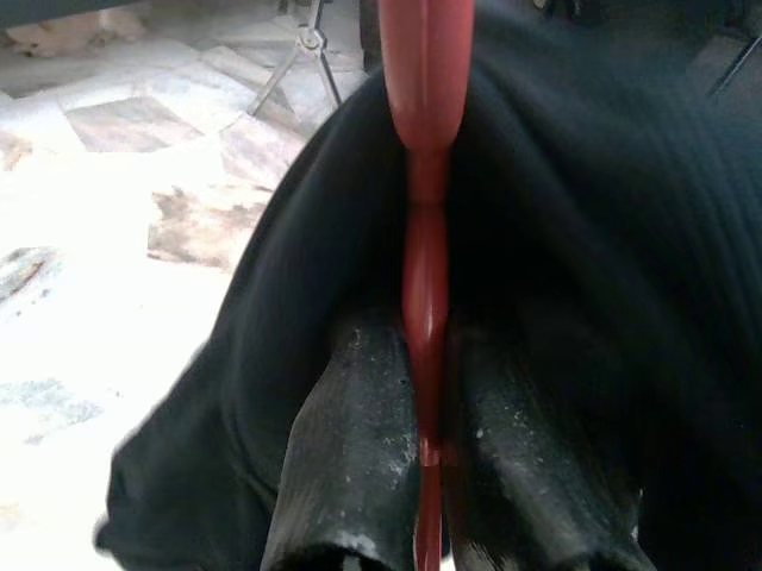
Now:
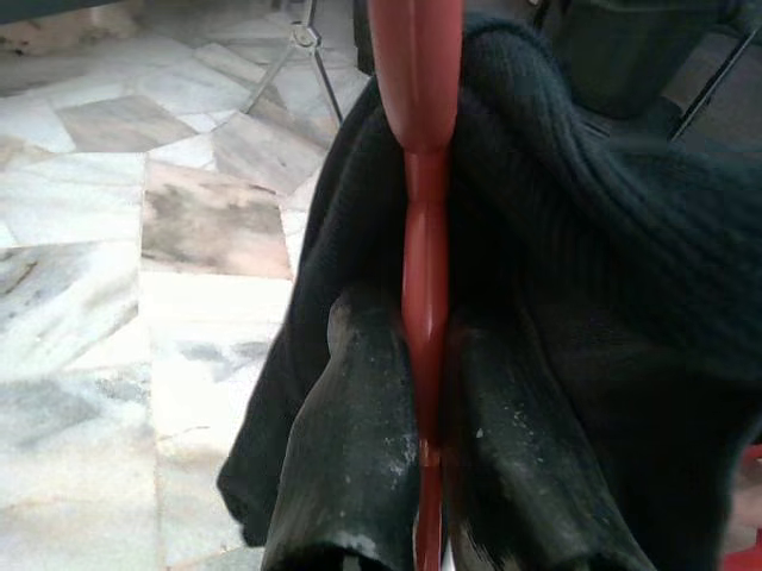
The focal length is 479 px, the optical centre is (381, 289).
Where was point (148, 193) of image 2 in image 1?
[155, 194]
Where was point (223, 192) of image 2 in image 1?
[229, 193]
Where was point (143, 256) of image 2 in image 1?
[148, 256]
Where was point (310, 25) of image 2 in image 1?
[316, 28]
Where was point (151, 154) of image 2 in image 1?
[158, 154]
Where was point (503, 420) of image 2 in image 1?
on the gripper
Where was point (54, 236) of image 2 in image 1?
[61, 235]
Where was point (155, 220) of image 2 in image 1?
[161, 221]
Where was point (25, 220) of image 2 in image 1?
[33, 220]
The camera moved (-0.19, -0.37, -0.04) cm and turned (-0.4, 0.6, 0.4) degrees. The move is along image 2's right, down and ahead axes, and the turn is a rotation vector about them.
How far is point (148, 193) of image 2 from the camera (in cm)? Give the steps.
In image 1: (155, 194)
Lens distortion: small
Corrected for the turn = (155, 194) rotated by (0.4, -0.6, -0.4) degrees = (148, 192)
Shift in y = 192 - 193 = -1 px, too small to triangulate
Depth ≈ 107.7 cm
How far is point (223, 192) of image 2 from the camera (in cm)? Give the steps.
In image 1: (229, 193)
Lens distortion: small
Corrected for the turn = (229, 193) rotated by (0.4, -0.6, -0.4) degrees = (223, 190)
Shift in y = 190 - 192 = -2 px, too small to triangulate
Depth ≈ 112.5 cm
